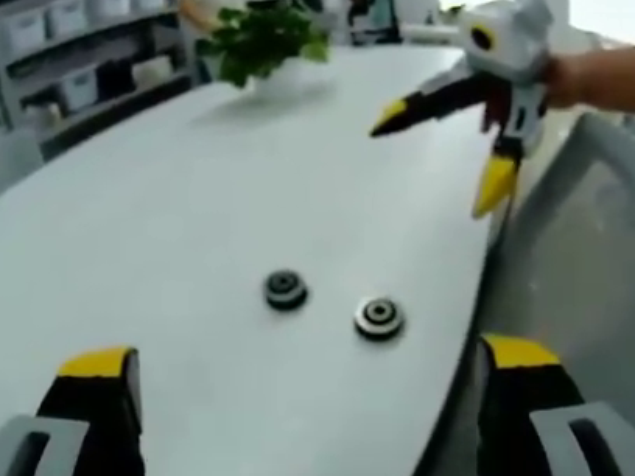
Would you say point <265, 73> lies more than 13 in from where the camera is?

Yes

How far is point <221, 73> beyond point <389, 447> as seen from the camera (inches)? Leave out the unit.

23.8

how far is it point <259, 268> to point <389, 447>
I need it in inches. Leave out the unit.

9.3

Who is nearer to the camera, point <495, 305> or point <290, 17>?

point <495, 305>

how far away is point <259, 268> from the camera in this shot
I need it in inches. Leave out the unit.

14.5

Please give distance of point <221, 73> from point <290, 17>. I need it in inches. Leave out the unit.

9.8

How much distance separates the camera from point <203, 402> (inches)? Leave out the unit.

9.7

